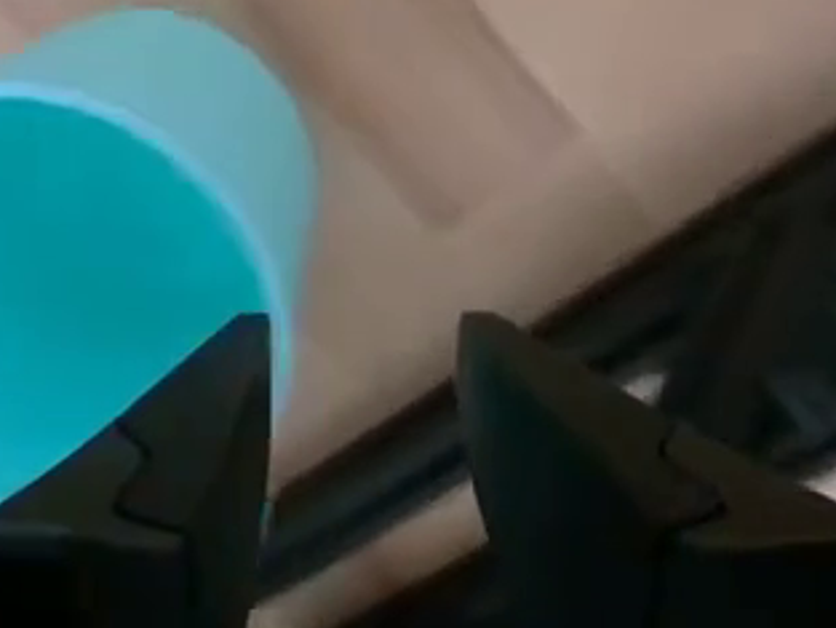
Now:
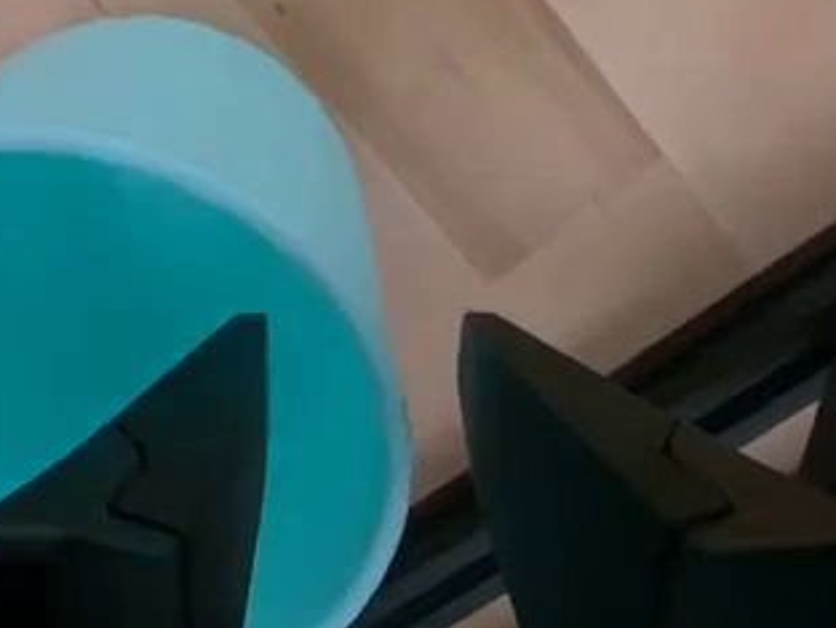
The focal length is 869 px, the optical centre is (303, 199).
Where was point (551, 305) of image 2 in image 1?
[485, 256]
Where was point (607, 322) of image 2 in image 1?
[533, 271]
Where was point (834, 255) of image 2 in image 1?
[725, 220]
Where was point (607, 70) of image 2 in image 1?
[526, 61]
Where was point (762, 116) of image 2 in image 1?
[659, 101]
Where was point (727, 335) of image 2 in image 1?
[633, 286]
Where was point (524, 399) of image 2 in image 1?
on the gripper
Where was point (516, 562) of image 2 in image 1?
on the gripper
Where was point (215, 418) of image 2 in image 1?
on the gripper
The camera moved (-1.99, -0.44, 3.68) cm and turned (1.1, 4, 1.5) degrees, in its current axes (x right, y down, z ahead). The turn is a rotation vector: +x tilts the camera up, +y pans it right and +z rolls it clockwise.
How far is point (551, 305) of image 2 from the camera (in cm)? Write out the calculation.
Match in image 1: (485, 256)
Lens distortion: small
Corrected for the turn = (485, 256) rotated by (-1.1, -4, -1.5) degrees = (424, 268)
Shift in x = 424 − 551 = -127 px
Pixels from centre = 424 − 303 = 121 px
Depth = (focal length × move right − pixels from centre × move ahead) / shift = (869 × (-1.99) − 121 × 3.68) / (-127) = (-1729.31 − 445.28) / (-127) = -2174.59 / (-127) = 17.1 cm
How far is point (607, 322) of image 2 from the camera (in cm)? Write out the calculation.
Match in image 1: (533, 271)
Lens distortion: small
Corrected for the turn = (533, 271) rotated by (-1.1, -4, -1.5) degrees = (471, 281)
Shift in x = 471 − 607 = -136 px
Pixels from centre = 471 − 303 = 168 px
Depth = (focal length × move right − pixels from centre × move ahead) / shift = (869 × (-1.99) − 168 × 3.68) / (-136) = (-1729.31 − 618.24) / (-136) = -2347.55 / (-136) = 17.3 cm
